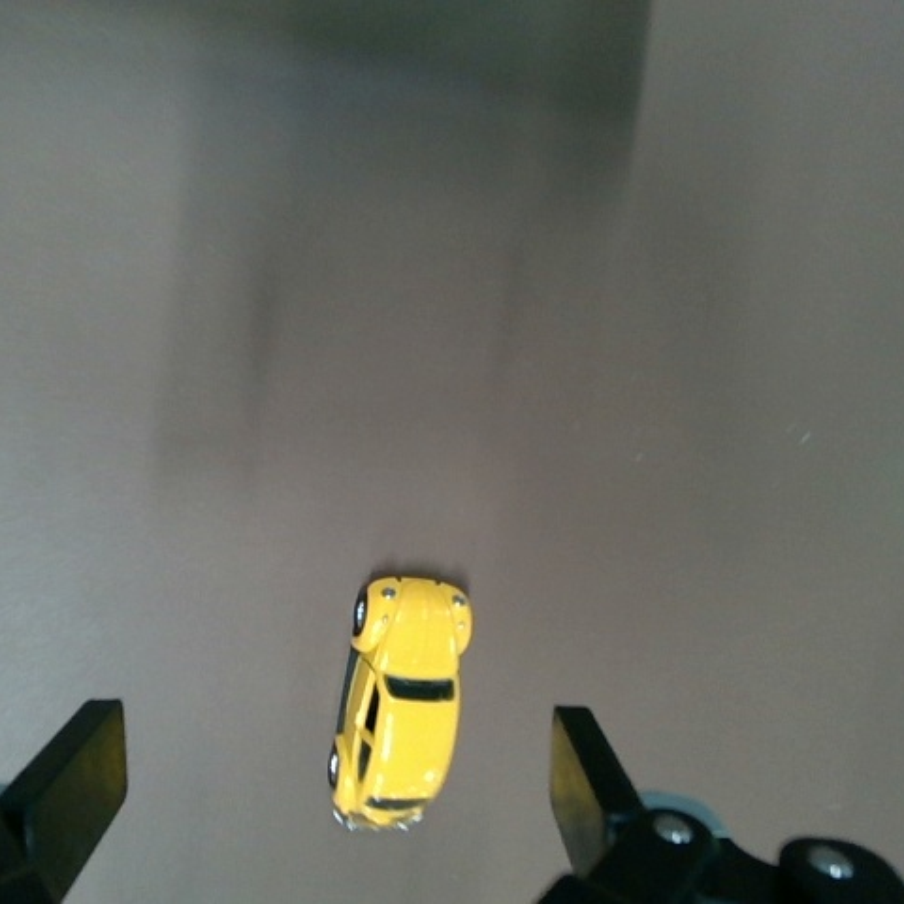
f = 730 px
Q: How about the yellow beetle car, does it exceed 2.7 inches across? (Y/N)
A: N
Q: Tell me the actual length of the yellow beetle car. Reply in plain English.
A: The physical length of the yellow beetle car comes to roughly 4.3 inches.
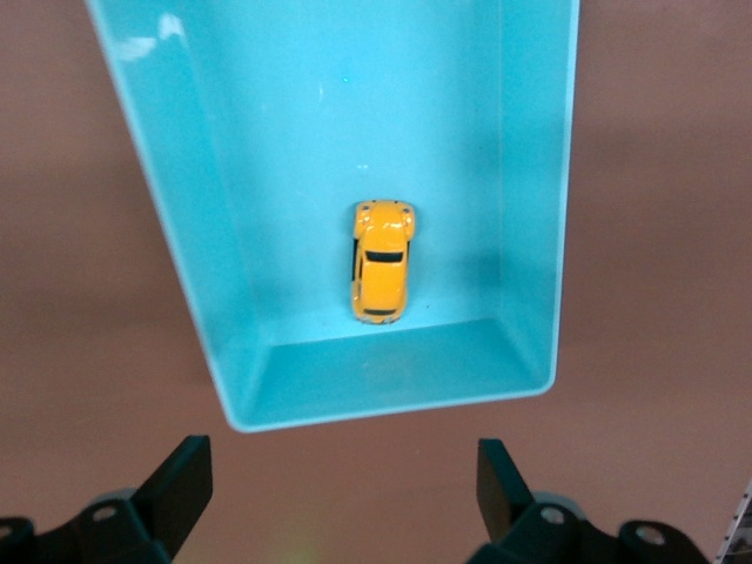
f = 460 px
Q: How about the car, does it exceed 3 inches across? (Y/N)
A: N
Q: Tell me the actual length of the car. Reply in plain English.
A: The physical length of the car comes to roughly 4.1 inches.
